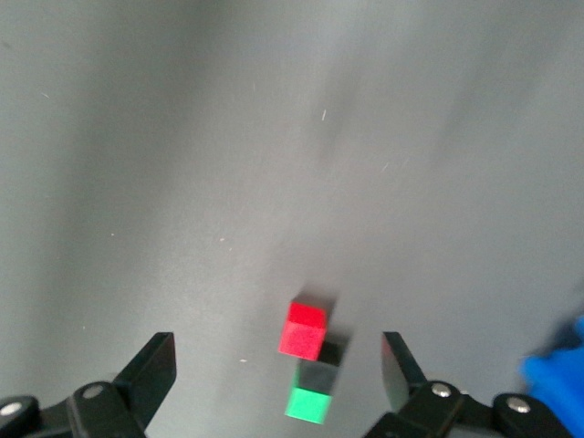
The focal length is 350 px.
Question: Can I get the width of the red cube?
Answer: 4 cm

